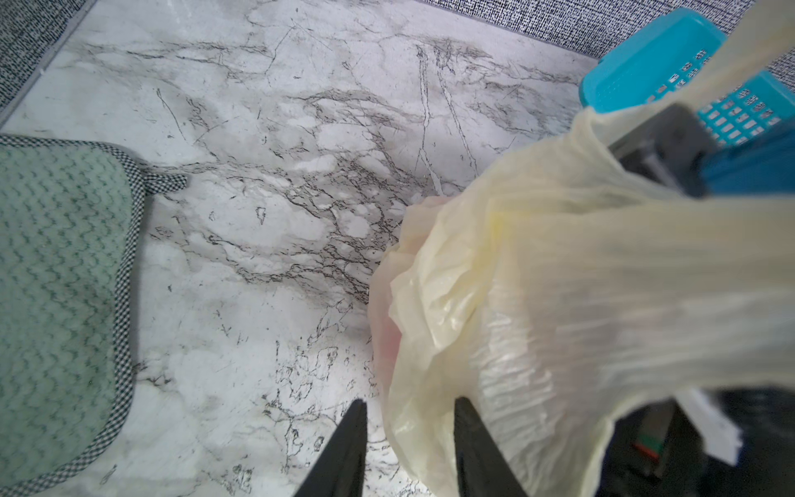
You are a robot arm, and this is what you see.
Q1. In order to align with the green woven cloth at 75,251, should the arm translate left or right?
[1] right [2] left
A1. 2

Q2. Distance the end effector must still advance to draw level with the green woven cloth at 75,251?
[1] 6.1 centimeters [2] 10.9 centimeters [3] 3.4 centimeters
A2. 2

